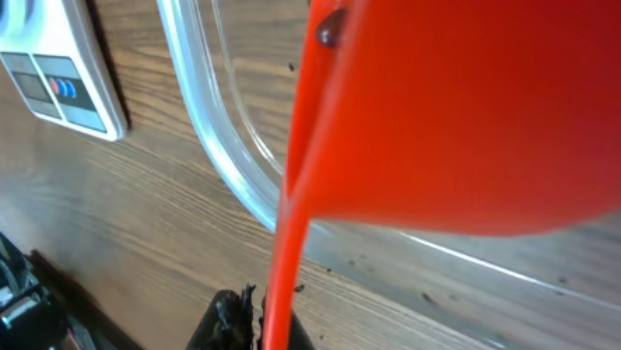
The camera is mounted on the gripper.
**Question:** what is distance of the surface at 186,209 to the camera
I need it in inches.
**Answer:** 11.7 inches.

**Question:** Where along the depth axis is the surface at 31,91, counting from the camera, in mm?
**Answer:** 342 millimetres.

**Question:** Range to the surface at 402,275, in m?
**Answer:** 0.198 metres.

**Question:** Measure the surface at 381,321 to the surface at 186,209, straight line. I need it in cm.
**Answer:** 14.5 centimetres.

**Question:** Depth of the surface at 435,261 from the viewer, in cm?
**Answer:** 18.3 centimetres.

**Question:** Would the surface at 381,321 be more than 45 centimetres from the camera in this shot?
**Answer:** No.

